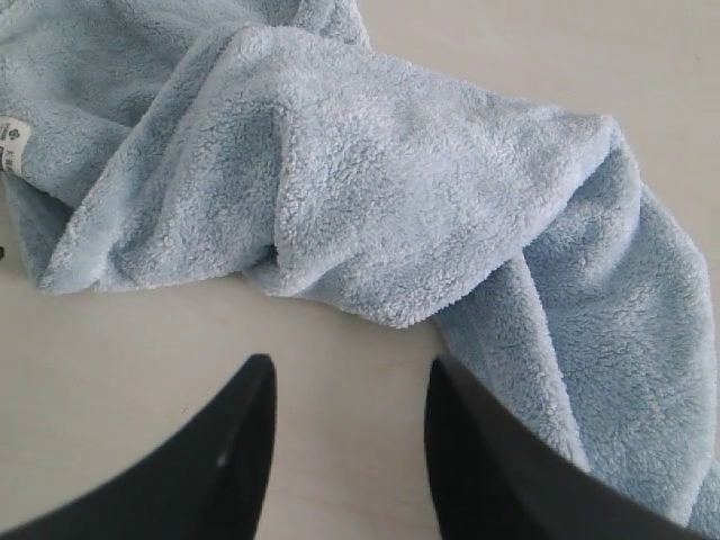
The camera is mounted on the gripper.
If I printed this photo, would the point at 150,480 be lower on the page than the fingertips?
Yes
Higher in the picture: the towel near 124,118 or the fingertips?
The towel near 124,118
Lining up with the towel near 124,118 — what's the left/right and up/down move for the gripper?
Left: 12.3 centimetres, up: 3.1 centimetres
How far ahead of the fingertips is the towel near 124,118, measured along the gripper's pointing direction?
About 20.5 centimetres
